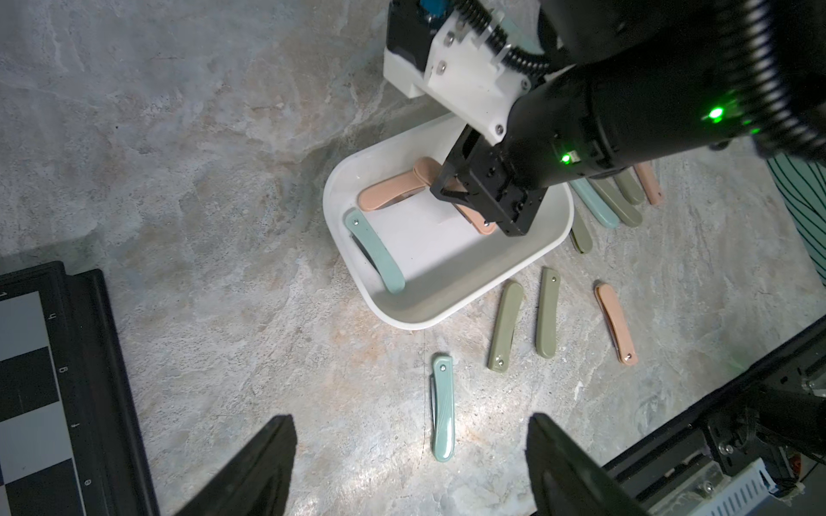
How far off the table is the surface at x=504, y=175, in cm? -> Measured up from the table, the surface at x=504, y=175 is at 14.7 cm.
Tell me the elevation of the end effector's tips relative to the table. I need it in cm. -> The tool tip's height over the table is 21.3 cm.
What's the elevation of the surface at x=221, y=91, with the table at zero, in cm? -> Measured up from the table, the surface at x=221, y=91 is at 0.0 cm.
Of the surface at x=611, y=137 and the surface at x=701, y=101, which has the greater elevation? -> The one that's higher is the surface at x=701, y=101.
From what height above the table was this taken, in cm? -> The camera is 31.3 cm above the table.
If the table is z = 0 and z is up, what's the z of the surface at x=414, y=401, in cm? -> Relative to the table, the height of the surface at x=414, y=401 is 0.0 cm.
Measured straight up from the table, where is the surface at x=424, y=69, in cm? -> Measured up from the table, the surface at x=424, y=69 is at 17.3 cm.
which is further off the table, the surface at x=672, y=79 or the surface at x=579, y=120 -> The one that's higher is the surface at x=672, y=79.
